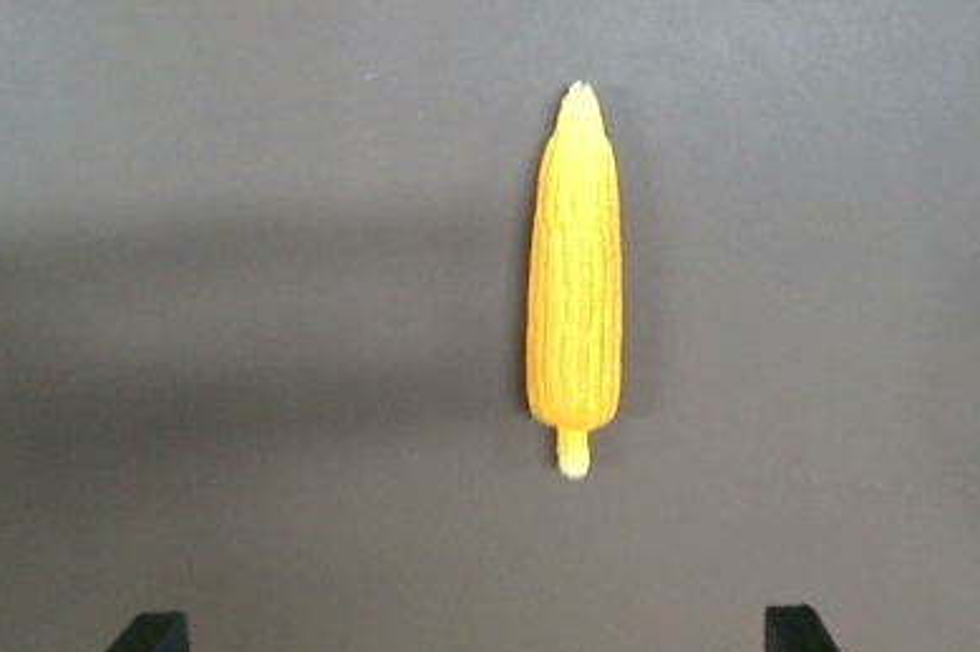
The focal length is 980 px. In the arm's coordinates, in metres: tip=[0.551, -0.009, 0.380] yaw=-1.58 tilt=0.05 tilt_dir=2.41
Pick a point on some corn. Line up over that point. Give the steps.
Corn: pixel (575, 263)
Spot straight below the gripper: (541, 278)
Offset right in the image ≈ 0.018 m
Offset up in the image ≈ 0.009 m
Image right, in the arm's axes = (cos(yaw), sin(yaw)) = (cos(-1.58), sin(-1.58)) = (-0.009, -1.000)
Image up, in the arm's axes = (-sin(yaw), cos(yaw)) = (1.000, -0.009)
Move = offset right × image right + offset up × image up = 0.018 × (-0.009, -1.000) + 0.009 × (1.000, -0.009) = (0.009, -0.018) m
New position = tip + move = (0.551, -0.009) + (0.009, -0.018) = (0.560, -0.027) m
Length of the move = √(0.009² + (-0.018)²) = 0.02012 m
Lined up already (within 0.02 m)? 0.02012 ≥ 0.02, so no
